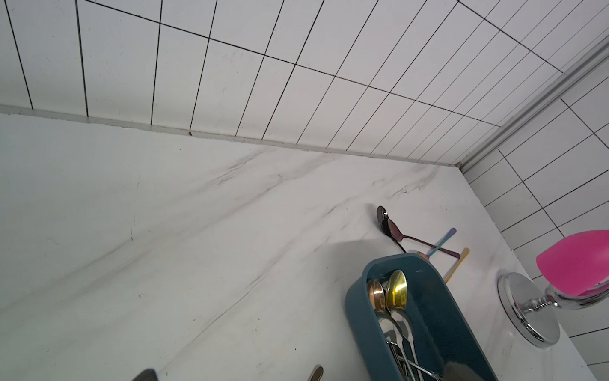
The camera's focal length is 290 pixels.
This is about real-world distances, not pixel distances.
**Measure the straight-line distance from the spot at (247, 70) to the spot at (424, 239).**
about 0.446 m

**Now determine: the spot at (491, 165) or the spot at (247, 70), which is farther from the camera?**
the spot at (491, 165)

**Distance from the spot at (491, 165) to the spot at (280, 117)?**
about 0.636 m

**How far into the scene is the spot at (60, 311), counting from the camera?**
about 0.252 m

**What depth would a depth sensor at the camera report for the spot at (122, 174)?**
about 0.358 m

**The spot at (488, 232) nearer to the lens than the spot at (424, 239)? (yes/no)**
no

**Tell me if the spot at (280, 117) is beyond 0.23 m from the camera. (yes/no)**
yes

